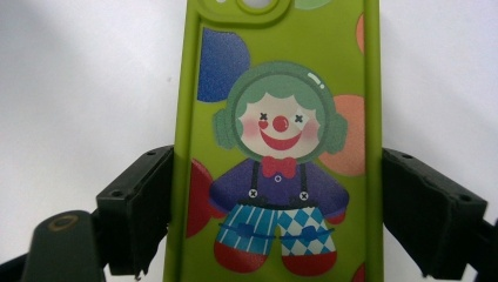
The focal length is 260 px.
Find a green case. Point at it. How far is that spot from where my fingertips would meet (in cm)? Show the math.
Where the fingertips would meet: pixel (269, 156), depth ≈ 11.2 cm
Green case: pixel (277, 201), depth ≈ 7.8 cm
Forward = object depth − fingertip depth = 7.8 − 11.2 = -3.4 cm
Right of the fingertips ≈ 0.0 cm
Down from the fingertips ≈ 1.2 cm
Total distance = √(forward² + right² + down²) = √((-3.4)² + 0.0² + 1.2²) = 3.6 cm
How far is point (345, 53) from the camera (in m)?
0.085
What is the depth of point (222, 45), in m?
0.086
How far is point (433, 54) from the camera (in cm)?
13.3
